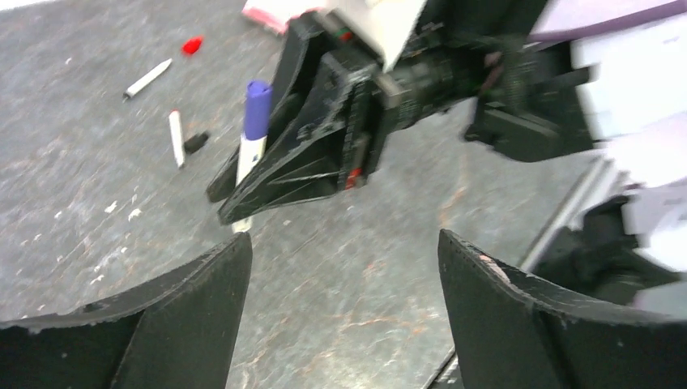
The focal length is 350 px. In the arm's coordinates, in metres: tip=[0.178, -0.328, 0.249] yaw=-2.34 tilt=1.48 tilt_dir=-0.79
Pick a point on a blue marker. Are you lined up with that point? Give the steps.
Blue marker: at (258, 91)
Where the gripper would land if lowered vertically: (290, 348)
Error right in the image ≈ -0.046 m
Error up in the image ≈ 0.070 m
Image right, in the arm's axes = (cos(yaw), sin(yaw)) = (cos(-2.34), sin(-2.34)) = (-0.696, -0.718)
Image up, in the arm's axes = (-sin(yaw), cos(yaw)) = (0.718, -0.696)
Move = error right · image right + error up · image up = -0.046 · (-0.696, -0.718) + 0.070 · (0.718, -0.696) = (0.082, -0.016) m
Target = tip + move = (0.178, -0.328) + (0.082, -0.016) = (0.260, -0.344) m
Distance to move = √(0.082² + (-0.016)²) = 0.084 m
Lined up (within 0.02 m)? 0.084 ≥ 0.02, so no
